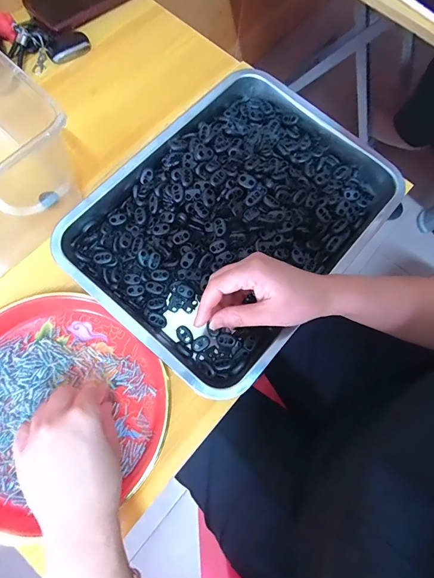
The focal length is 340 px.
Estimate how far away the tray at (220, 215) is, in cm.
38.4
